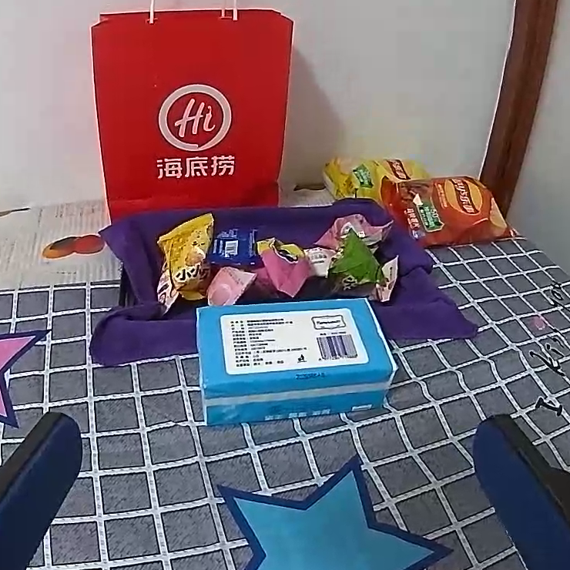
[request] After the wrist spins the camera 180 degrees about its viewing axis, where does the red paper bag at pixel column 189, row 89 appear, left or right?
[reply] right
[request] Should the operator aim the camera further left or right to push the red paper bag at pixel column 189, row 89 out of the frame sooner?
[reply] right
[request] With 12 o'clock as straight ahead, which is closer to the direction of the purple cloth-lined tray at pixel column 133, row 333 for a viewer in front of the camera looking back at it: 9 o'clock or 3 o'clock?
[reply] 3 o'clock
